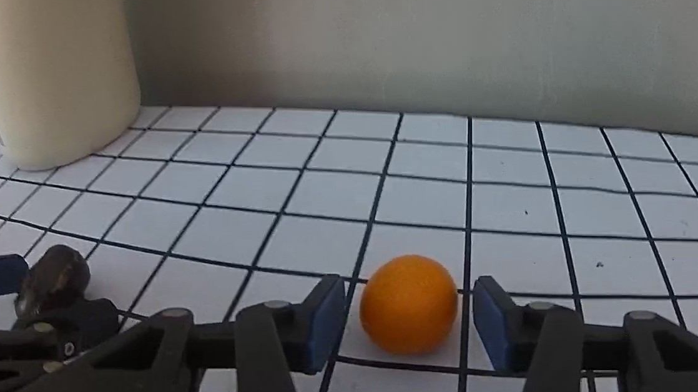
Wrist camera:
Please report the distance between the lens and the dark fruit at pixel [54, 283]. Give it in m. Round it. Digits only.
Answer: 0.14
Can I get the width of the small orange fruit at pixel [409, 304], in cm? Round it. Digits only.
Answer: 3
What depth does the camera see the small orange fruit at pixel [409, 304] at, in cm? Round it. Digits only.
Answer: 15
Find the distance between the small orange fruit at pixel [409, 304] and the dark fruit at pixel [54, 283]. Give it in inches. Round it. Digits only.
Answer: 6
